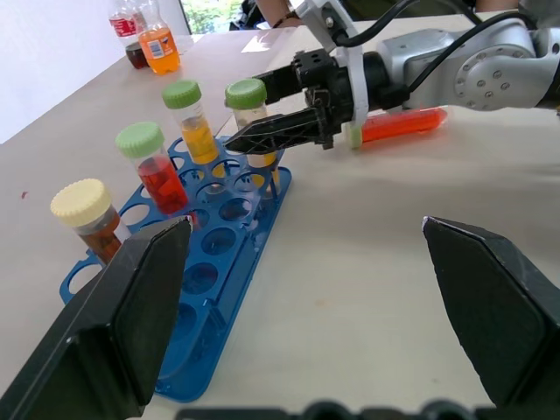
Hey, which is nearer the camera, the point at (87, 379) or the point at (150, 65)? Return JSON.
Answer: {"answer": "point at (87, 379)"}
Report the depth value at the point at (247, 349). (in inches) Return JSON.
Answer: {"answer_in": 10.1}
From the point at (87, 379), how far is the point at (156, 277)? (in inches) Return JSON.
Answer: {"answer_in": 0.9}
